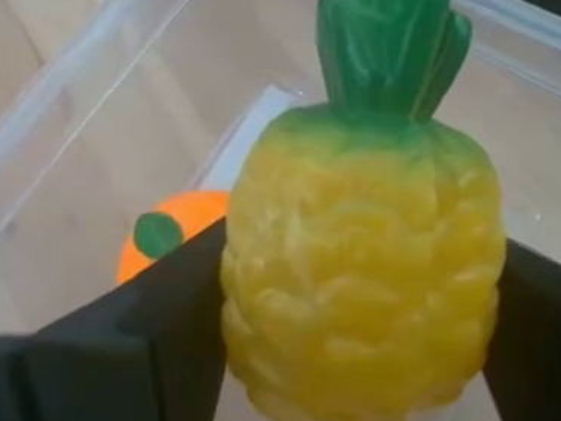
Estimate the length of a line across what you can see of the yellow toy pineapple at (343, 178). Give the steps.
True span ≈ 4.2 cm
Opposite edges: (245, 164), (501, 202)
Span in the image = √((501 − 245)² + (202 − 164)²) = 259 px
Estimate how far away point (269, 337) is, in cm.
7.3
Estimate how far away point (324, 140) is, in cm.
7.5
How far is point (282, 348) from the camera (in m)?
0.072
